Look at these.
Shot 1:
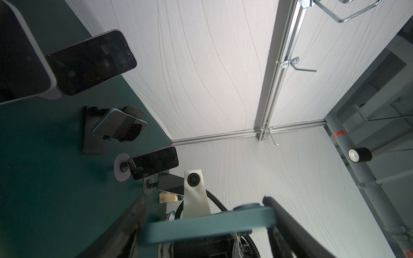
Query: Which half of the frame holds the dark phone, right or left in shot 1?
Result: Left
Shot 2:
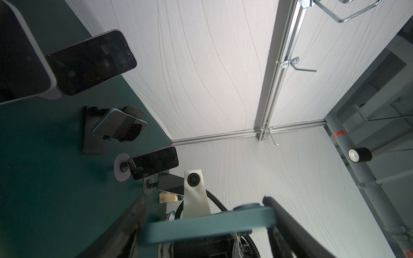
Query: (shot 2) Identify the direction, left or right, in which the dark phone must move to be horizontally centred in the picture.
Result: Right
